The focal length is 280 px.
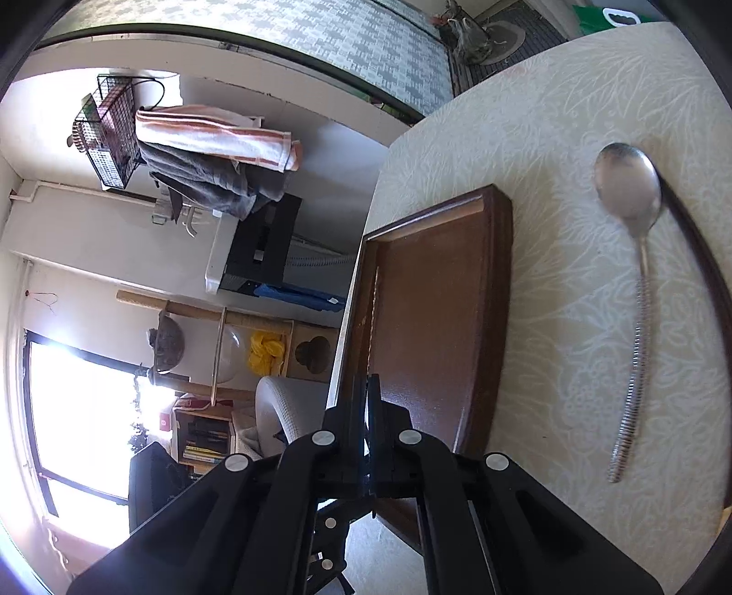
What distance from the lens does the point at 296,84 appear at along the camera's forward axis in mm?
504

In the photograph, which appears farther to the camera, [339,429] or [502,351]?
[502,351]

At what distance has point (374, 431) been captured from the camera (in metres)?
0.088

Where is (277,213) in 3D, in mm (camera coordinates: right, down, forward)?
(-302, -328, 902)

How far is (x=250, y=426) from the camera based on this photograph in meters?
1.192

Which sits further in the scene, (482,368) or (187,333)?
(187,333)

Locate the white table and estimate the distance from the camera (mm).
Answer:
(548, 321), 153 mm

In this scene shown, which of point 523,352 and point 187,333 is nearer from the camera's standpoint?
point 523,352

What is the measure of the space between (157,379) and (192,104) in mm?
1219

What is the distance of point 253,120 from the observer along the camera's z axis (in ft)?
1.613

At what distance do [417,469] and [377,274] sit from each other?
0.262 m

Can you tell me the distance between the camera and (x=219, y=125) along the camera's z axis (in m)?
0.421

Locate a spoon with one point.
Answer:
(629, 187)

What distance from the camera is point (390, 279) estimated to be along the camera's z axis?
29.9 cm

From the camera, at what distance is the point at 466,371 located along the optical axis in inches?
7.56

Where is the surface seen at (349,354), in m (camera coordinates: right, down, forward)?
(-0.017, 0.051, 0.309)

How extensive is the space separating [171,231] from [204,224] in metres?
0.175

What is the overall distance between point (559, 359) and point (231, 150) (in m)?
0.651

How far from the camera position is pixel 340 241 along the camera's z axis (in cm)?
125.4
